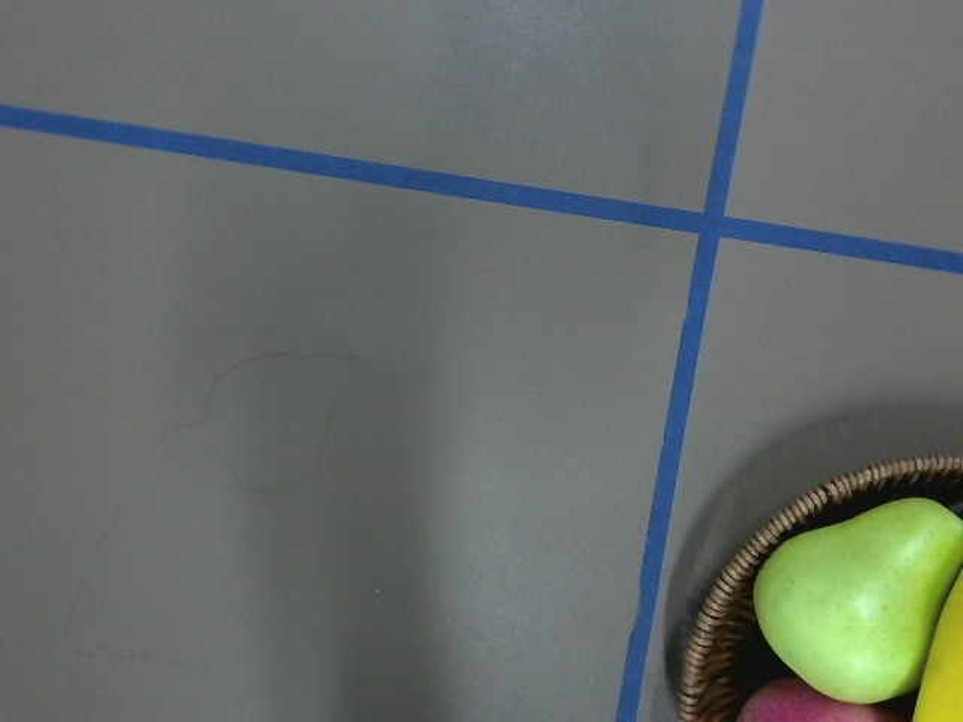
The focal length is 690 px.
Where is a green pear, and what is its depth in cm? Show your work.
Pixel: (847, 594)
Edges: (817, 688), (884, 504)
Apparent size = √((884 - 817)² + (688 - 504)²) = 196 px
Physical size ≈ 8.0 cm
Distance = focal length × physical size / apparent size = 690 × 8.0 / 196 = 28.2 cm
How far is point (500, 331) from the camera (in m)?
0.34
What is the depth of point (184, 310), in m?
0.34
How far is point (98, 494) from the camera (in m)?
0.35
